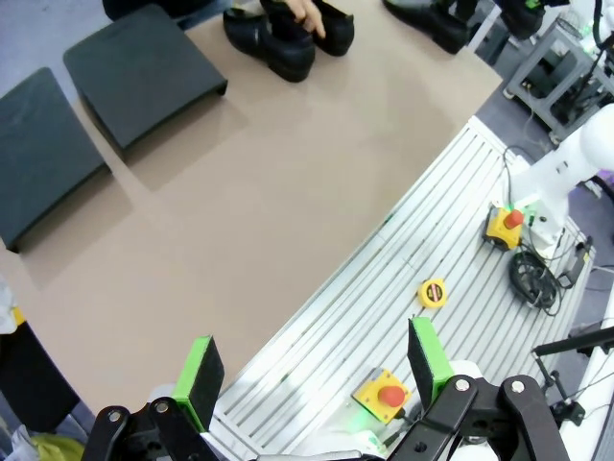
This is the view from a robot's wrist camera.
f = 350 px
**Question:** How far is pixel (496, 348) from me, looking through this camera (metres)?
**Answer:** 0.689 metres

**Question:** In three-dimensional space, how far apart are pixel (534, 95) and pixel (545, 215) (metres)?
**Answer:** 2.013 metres

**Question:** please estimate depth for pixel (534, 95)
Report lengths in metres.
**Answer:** 2.098 metres

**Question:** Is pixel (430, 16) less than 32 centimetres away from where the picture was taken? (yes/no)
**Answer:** no

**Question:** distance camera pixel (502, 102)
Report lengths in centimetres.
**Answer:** 217.4 centimetres

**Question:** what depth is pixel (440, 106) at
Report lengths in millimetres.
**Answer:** 714 millimetres

